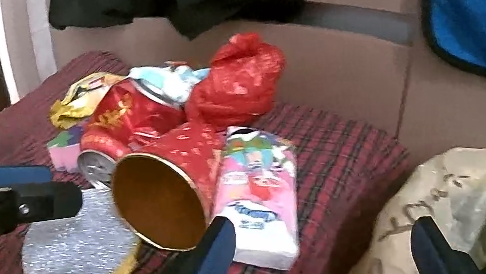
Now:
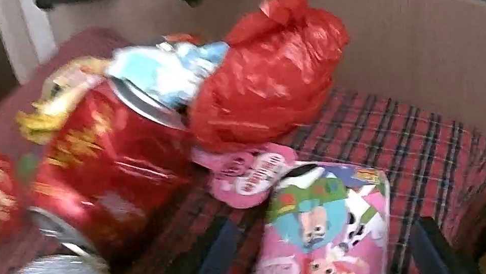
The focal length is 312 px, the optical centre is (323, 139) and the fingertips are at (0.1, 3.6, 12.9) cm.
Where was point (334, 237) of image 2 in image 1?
[266, 166]
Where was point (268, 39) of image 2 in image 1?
[235, 60]
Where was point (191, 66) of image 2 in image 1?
[187, 80]
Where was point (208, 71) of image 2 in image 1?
[198, 83]
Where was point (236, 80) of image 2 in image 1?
[215, 83]
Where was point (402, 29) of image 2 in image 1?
[328, 60]
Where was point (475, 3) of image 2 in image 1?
[377, 40]
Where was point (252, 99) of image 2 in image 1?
[224, 95]
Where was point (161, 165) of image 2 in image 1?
[165, 132]
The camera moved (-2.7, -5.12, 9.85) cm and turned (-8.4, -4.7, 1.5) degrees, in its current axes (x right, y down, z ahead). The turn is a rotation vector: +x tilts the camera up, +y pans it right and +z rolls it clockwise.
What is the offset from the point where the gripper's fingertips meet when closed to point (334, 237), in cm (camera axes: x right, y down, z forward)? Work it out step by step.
Match in image 1: (266, 166)
Lens distortion: small
Corrected for the turn = (266, 166) rotated by (8.4, 4.7, -1.5) degrees = (292, 121)
Shift in y = 121 - 237 = -116 px
Pixels from centre = 121 - 139 = -18 px
Depth = (focal length * move down - pixels from centre * move ahead) / shift = (312 * (-5.12) - (-18) * 9.85) / (-116) = (-1597.44 - (-177.3)) / (-116) = -1420.14 / (-116) = 12.2 cm
Right of the camera: about 0.4 cm
Down from the camera: about 4.0 cm
Offset = (right, down, depth) - fingertips = (0.4, 4.0, 12.2) - (0.1, 3.6, 12.9) = (0.3, 0.4, -0.7) cm
Between the fingers? yes
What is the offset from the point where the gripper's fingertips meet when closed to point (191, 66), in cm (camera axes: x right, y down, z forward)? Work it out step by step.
Match in image 1: (187, 80)
Lens distortion: large, but it mostly cancels out here
Corrected for the turn = (187, 80) rotated by (8.4, 4.7, -1.5) degrees = (210, 37)
Shift in y = 37 - 66 = -29 px
Pixels from centre = 37 - 139 = -102 px
Depth = (focal length * move down - pixels from centre * move ahead) / shift = (312 * (-5.12) - (-102) * 9.85) / (-29) = (-1597.44 - (-1004.7)) / (-29) = -592.74 / (-29) = 20.4 cm
Right of the camera: about -9.4 cm
Down from the camera: about -5.2 cm
Offset = (right, down, depth) - fingertips = (-9.4, -5.2, 20.4) - (0.1, 3.6, 12.9) = (-9.5, -8.8, 7.5) cm
Between the fingers? no
